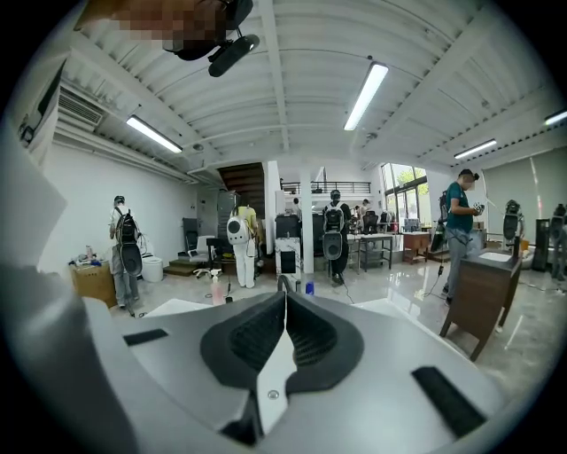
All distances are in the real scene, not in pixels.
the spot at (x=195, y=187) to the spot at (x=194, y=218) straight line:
115 centimetres
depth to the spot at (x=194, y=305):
70 centimetres
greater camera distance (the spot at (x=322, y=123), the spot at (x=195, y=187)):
The spot at (x=195, y=187)
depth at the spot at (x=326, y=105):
159 centimetres
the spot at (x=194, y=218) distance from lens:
376 centimetres
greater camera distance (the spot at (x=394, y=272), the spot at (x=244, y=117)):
The spot at (x=394, y=272)
